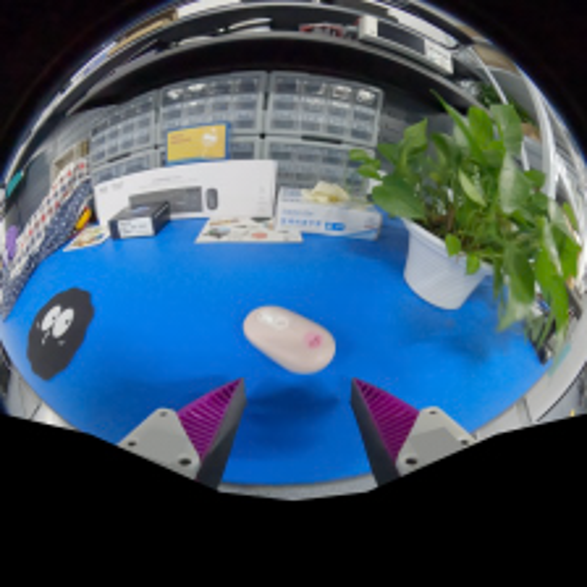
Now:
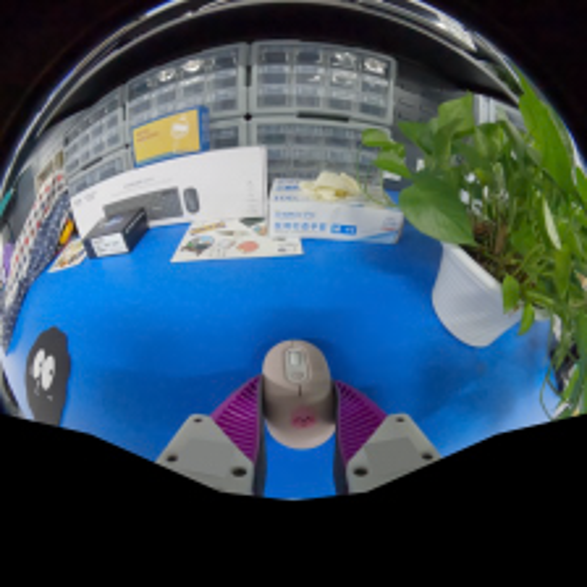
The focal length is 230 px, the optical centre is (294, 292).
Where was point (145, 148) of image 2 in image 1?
[177, 150]
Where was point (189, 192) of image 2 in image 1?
[211, 192]
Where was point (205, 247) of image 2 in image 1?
[224, 234]
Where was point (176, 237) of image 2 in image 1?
[196, 228]
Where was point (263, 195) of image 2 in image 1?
[271, 199]
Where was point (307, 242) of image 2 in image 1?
[306, 236]
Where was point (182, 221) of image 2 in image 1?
[201, 216]
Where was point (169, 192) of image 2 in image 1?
[193, 190]
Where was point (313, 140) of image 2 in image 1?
[312, 158]
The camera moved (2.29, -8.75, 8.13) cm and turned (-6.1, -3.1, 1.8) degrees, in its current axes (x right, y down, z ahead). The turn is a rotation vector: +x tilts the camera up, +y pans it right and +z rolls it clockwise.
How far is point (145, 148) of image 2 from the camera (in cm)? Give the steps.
Match in image 1: (177, 150)
Lens distortion: too large to triangulate
Depth by eye ≈ 29.0 cm
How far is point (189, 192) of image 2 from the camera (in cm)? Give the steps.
Match in image 1: (211, 192)
Lens distortion: too large to triangulate
Depth by eye ≈ 37.4 cm
